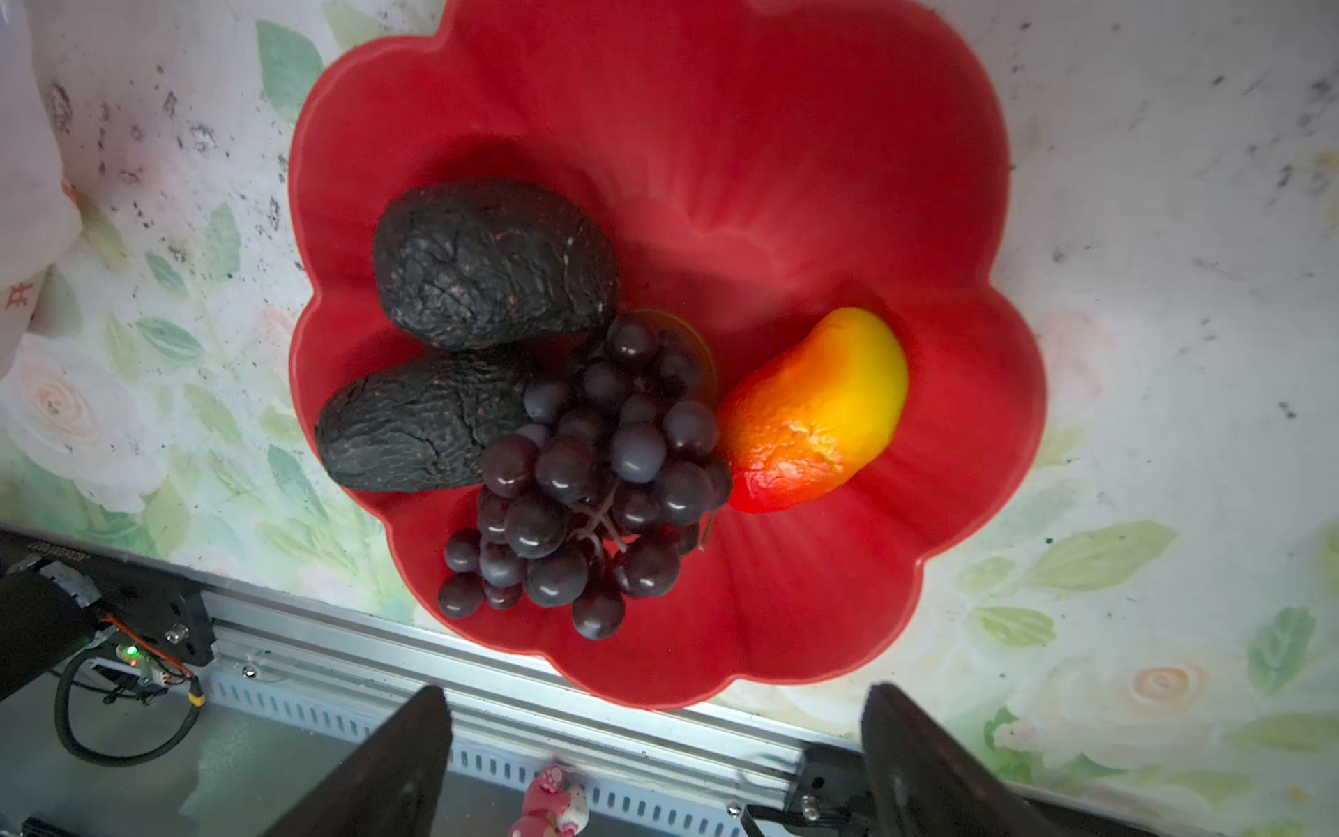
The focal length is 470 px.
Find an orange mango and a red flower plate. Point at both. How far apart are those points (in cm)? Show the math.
Orange mango: pixel (806, 420), depth ~ 15.3 cm
Red flower plate: pixel (778, 146), depth ~ 14.5 cm
Gap in the image plane ~ 7.9 cm
Depth gap = 15.3 - 14.5 = 0.8 cm
Total distance = sqrt(gap in the image plane**2 + depth gap**2) = sqrt(7.9**2 + 0.8**2) = 7.9 cm
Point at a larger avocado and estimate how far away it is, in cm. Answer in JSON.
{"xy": [490, 257], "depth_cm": 13.8}
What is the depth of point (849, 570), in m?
0.19
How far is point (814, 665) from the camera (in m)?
0.18
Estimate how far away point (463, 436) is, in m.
0.17
